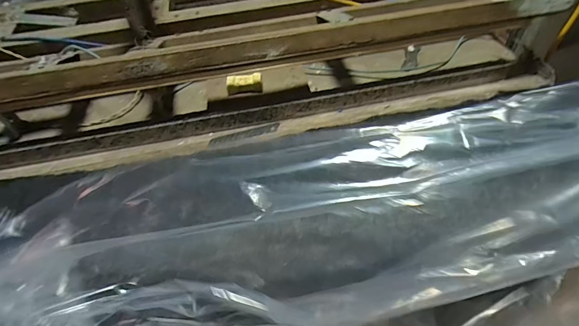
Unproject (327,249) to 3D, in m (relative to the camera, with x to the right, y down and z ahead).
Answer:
(0.039, 0.088, 0.352)

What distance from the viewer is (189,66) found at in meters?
0.402

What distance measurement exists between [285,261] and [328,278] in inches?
1.81

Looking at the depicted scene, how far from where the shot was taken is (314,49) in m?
0.414

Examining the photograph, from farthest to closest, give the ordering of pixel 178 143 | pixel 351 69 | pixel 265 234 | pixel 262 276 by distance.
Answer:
pixel 351 69
pixel 178 143
pixel 265 234
pixel 262 276

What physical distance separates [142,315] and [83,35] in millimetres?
443

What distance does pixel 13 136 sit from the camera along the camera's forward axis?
0.488 m

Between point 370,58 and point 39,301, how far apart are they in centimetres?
52.0

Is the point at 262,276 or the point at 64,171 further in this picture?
the point at 64,171

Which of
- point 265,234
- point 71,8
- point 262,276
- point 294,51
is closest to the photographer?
point 262,276

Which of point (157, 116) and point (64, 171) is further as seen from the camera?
point (157, 116)

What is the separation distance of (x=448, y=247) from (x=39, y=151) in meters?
0.494

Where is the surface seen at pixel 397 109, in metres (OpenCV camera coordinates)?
(0.150, -0.075, 0.476)

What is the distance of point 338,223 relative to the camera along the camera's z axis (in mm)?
370

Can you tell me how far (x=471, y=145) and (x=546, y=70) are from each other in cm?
35.3

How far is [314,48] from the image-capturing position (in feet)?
1.357

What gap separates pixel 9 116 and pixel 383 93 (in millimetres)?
518

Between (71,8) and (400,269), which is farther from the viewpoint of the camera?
(71,8)

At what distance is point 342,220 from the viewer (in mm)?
371

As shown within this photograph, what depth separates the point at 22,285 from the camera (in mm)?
320

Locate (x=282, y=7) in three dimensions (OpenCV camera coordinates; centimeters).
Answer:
(-1.2, -25.5, 56.3)

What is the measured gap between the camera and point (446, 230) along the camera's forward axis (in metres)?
0.347

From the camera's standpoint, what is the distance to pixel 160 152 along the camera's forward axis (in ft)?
1.502
